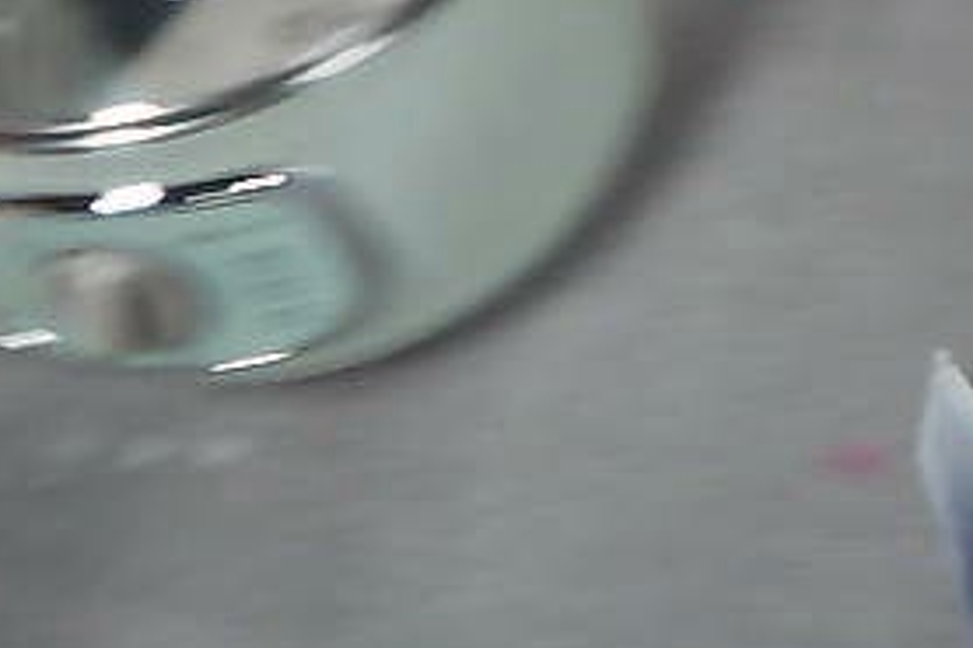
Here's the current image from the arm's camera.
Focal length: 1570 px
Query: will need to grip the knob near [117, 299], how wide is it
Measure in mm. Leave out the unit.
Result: 37
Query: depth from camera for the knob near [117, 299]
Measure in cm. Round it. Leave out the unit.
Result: 39
